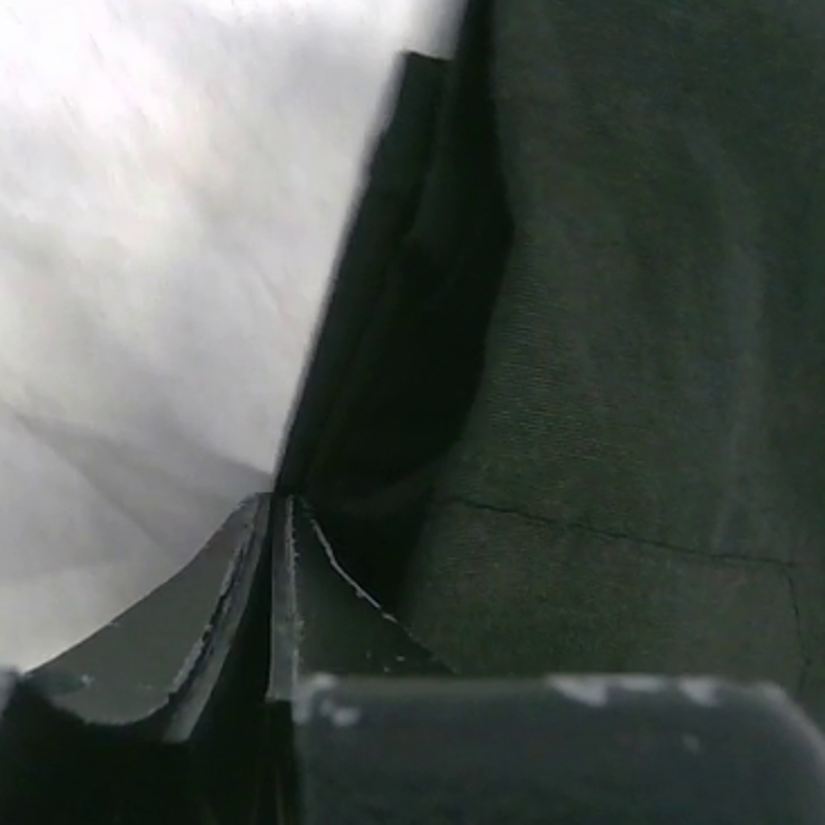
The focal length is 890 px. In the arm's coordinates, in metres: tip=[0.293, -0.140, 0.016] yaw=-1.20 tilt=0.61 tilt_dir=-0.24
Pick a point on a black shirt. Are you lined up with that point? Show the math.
Black shirt: pixel (673, 313)
Where the gripper would land if lowered straight down: (270, 504)
Gap right in the image ~ 0.069 m
Gap up in the image ~ 0.031 m
Image right, in the arm's axes = (cos(yaw), sin(yaw)) = (cos(-1.20), sin(-1.20)) = (0.362, -0.932)
Image up, in the arm's axes = (-sin(yaw), cos(yaw)) = (0.932, 0.362)
Move = gap right * image right + gap up * image up = 0.069 * (0.362, -0.932) + 0.031 * (0.932, 0.362) = (0.054, -0.053) m
Goal = tip + move = (0.293, -0.140) + (0.054, -0.053) = (0.347, -0.193) m
Distance to move = sqrt(0.054**2 + (-0.053)**2) = 0.076 m
Lined up (within 0.02 m)? 0.076 >= 0.02, so no
